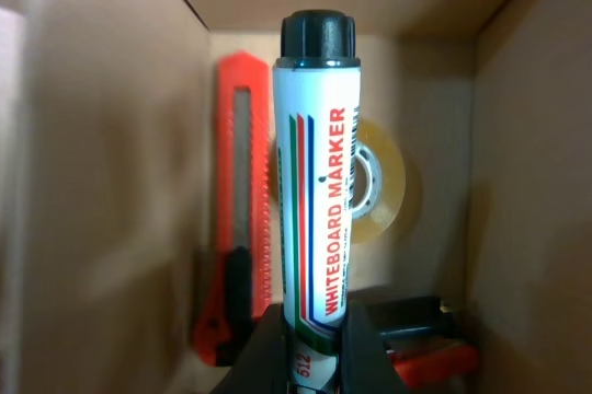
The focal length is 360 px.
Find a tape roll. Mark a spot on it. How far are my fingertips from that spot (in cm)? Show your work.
Where the fingertips would meet: at (302, 323), depth ~ 9.5 cm
Tape roll: at (380, 170), depth ~ 16.3 cm
Ahead = object depth - fingertip depth = 16.3 - 9.5 = 6.8 cm
Right of the fingertips ~ 3.5 cm
Down from the fingertips ~ -4.6 cm
Total distance = sqrt(ahead**2 + right**2 + down**2) = sqrt(6.8**2 + 3.5**2 + (-4.6)**2) = 8.9 cm
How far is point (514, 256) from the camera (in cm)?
12.9
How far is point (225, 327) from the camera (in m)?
0.16
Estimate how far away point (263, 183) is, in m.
0.17
